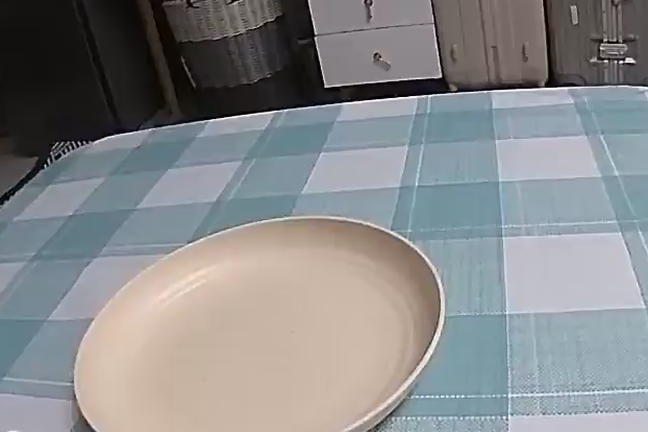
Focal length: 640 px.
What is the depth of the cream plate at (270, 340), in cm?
32.8
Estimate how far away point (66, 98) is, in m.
2.04
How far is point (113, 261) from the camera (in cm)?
47.0
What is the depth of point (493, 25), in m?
1.58
